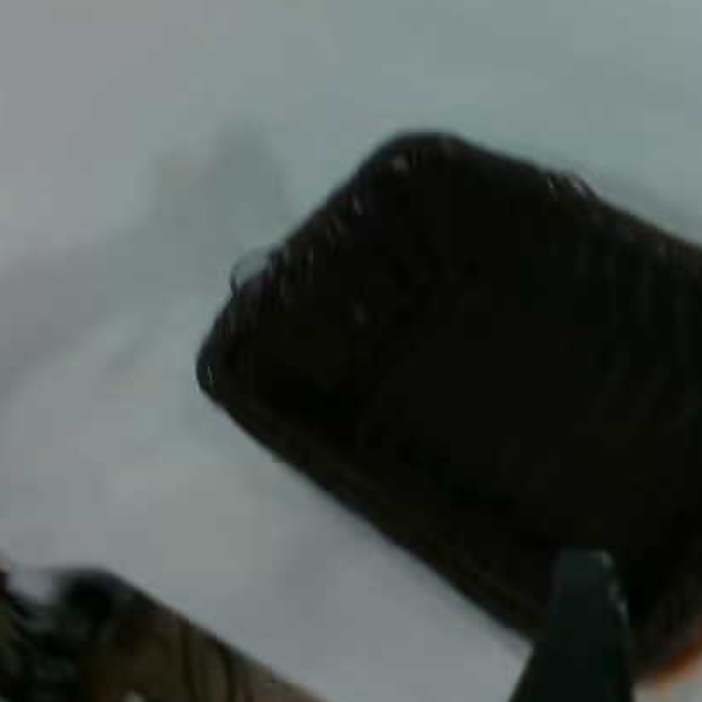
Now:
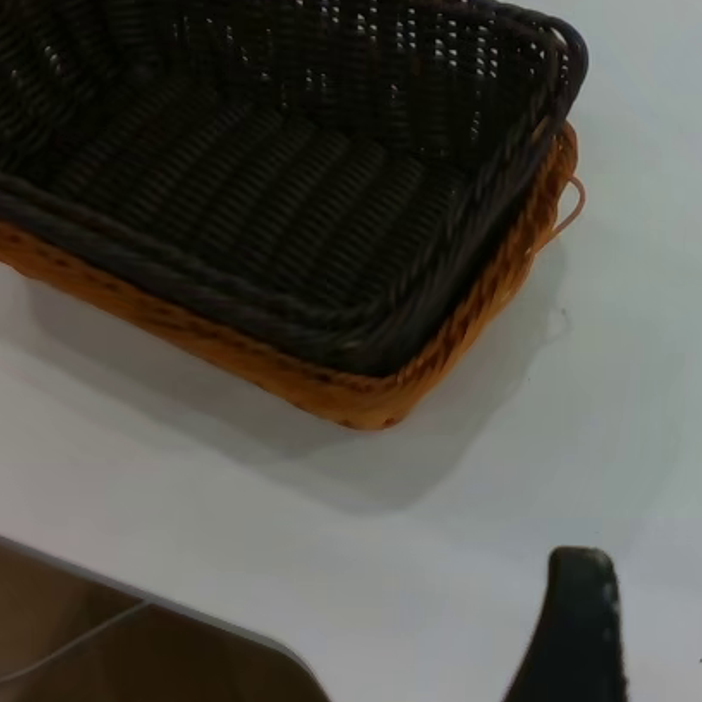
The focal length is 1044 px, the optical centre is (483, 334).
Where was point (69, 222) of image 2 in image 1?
[386, 513]
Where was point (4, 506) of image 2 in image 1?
[336, 699]
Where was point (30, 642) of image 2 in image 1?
hidden
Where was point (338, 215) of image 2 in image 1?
[621, 437]
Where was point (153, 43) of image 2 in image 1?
[464, 251]
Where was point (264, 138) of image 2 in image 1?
[557, 348]
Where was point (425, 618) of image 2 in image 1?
out of view
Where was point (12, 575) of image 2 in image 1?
hidden
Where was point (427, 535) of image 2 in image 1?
out of view
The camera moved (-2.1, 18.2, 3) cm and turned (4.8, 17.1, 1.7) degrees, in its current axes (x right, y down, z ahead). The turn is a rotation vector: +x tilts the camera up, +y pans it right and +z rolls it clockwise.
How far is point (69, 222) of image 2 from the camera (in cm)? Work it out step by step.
Match in image 1: (386, 513)
Lens distortion: small
Corrected for the turn = (386, 513) rotated by (-4.8, -17.1, -1.7) degrees = (55, 631)
Disparity in y = 631 - 222 = 409 px
Pixels from centre = 631 - 334 = 297 px
Depth = (focal length · move down - pixels from centre · move ahead) / disparity = (1044 · 18.2 - 297 · 3) / 409 = (19000.8 - 891) / 409 = 18109.8 / 409 = 44.3 cm
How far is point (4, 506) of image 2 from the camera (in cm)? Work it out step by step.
Match in image 1: (336, 699)
Lens distortion: small
Corrected for the turn = (336, 699) rotated by (-4.8, -17.1, -1.7) degrees = (-4, 851)
Disparity in y = 851 - 506 = 345 px
Pixels from centre = 851 - 334 = 517 px
Depth = (focal length · move down - pixels from centre · move ahead) / disparity = (1044 · 18.2 - 517 · 3) / 345 = (19000.8 - 1551) / 345 = 17449.8 / 345 = 50.6 cm
